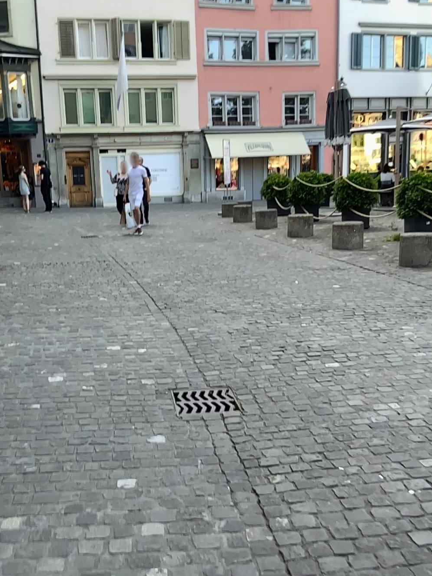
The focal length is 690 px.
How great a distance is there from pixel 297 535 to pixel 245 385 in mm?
1838

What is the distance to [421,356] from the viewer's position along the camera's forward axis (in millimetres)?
4794

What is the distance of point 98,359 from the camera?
194 inches

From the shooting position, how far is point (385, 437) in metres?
3.40

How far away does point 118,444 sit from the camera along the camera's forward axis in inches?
134

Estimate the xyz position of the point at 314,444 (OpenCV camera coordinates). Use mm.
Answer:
(476, 760, 3358)

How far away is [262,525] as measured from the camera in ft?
8.46

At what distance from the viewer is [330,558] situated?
92.3 inches

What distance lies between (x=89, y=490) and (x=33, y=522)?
33cm

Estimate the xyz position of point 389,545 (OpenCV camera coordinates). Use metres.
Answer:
(0.60, 0.90, 2.41)

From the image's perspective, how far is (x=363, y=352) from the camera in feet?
16.1

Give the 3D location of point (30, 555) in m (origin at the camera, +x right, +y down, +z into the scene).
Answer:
(-0.65, 0.94, 2.37)

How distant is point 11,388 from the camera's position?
4.27m

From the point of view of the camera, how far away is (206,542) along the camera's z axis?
2.46 m
